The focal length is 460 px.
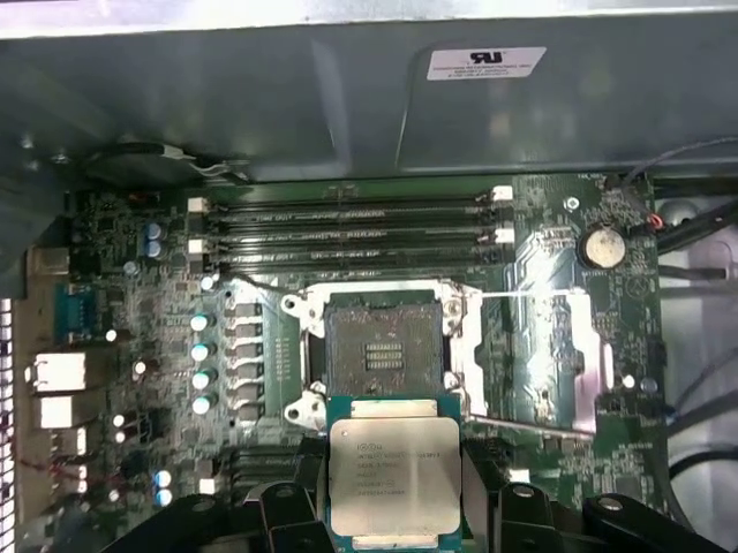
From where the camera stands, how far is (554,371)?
0.23 metres

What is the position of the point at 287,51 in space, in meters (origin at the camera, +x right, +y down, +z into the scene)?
(-0.018, -0.052, 0.102)

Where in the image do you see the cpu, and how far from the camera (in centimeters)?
(394, 471), 15.1 centimeters

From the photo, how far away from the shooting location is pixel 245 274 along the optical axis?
0.776ft

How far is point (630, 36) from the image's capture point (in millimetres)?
100

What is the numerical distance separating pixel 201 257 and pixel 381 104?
0.12 metres

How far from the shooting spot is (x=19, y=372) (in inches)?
7.94

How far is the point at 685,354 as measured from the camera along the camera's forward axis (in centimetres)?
24.6

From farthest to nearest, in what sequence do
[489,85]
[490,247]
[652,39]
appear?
[490,247] → [489,85] → [652,39]

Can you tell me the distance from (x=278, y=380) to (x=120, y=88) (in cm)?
15.5

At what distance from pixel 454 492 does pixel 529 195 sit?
6.07 inches

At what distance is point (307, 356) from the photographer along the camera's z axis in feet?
0.76

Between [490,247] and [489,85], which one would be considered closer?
[489,85]

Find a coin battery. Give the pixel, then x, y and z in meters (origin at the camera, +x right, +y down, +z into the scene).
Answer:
(602, 244), at (0.119, -0.019, 0.230)

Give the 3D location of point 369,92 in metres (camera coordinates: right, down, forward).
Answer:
(0.001, -0.059, 0.141)

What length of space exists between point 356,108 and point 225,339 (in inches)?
5.48

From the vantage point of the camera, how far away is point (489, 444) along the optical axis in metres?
0.23

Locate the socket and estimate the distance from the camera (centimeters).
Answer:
(382, 350), 23.2 centimeters

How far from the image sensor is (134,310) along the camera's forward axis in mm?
237

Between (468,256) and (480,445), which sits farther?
(468,256)
